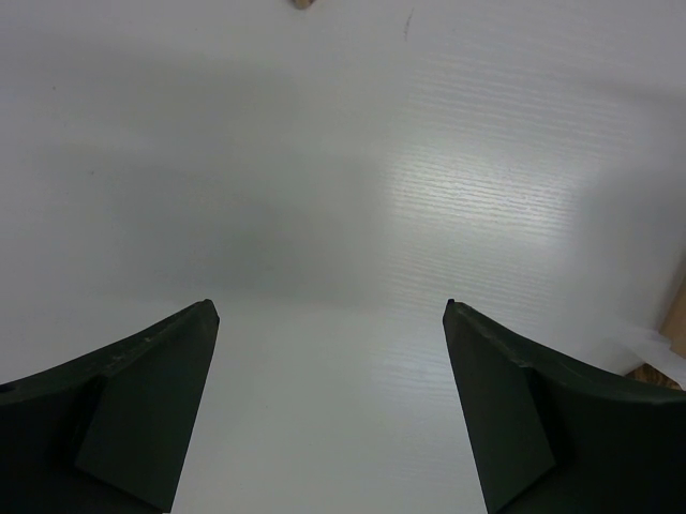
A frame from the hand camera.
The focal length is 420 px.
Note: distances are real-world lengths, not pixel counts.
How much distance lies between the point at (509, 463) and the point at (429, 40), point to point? 231 mm.
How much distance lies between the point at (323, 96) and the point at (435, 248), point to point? 118 mm.
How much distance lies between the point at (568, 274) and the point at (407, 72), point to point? 168 mm.
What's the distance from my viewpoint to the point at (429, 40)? 244 mm.
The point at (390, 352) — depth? 291 mm.
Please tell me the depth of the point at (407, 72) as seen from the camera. 249 mm.
